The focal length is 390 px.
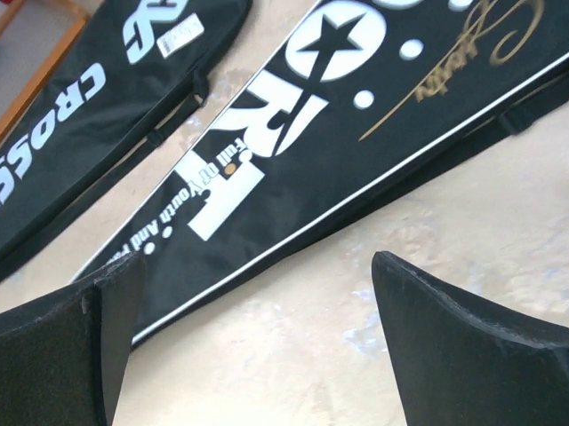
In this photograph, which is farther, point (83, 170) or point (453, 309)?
point (83, 170)

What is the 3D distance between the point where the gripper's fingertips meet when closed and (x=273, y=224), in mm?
193

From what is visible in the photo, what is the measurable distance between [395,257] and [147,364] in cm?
32.7

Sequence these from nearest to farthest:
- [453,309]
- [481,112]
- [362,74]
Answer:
[453,309]
[481,112]
[362,74]

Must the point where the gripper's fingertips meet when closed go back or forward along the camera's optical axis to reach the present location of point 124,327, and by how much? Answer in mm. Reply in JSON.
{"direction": "back", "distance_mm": 27}

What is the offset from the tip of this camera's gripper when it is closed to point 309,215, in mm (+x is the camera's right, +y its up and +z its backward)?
(32, 16, -189)

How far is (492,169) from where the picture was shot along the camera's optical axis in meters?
0.34

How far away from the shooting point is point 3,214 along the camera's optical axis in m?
0.47

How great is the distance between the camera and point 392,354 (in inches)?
5.03

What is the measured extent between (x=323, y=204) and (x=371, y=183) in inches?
1.75

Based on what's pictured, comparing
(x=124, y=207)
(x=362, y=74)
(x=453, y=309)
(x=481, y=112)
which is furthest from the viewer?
(x=124, y=207)

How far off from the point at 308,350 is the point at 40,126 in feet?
1.41

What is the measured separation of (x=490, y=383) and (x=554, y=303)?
0.924 feet

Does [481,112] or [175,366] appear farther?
[175,366]

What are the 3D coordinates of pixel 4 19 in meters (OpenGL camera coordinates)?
(-0.439, 0.305, -0.579)

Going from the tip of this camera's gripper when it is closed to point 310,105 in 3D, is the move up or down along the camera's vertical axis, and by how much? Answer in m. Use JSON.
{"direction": "up", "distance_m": 0.120}

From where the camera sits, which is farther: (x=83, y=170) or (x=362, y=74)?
(x=83, y=170)

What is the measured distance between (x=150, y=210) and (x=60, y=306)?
323 millimetres

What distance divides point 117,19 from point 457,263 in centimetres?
50.6

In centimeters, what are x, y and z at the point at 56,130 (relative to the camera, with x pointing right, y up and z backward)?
(-28.2, 10.3, -46.1)

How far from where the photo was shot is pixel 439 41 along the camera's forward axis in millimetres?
348

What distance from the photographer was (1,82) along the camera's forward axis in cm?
55.4

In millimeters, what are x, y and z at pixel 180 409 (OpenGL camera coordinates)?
(-99, -185, -353)

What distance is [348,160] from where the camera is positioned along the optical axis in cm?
34.3

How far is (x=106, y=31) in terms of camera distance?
0.51 m

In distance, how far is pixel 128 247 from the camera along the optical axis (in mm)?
382

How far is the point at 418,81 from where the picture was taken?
343 mm
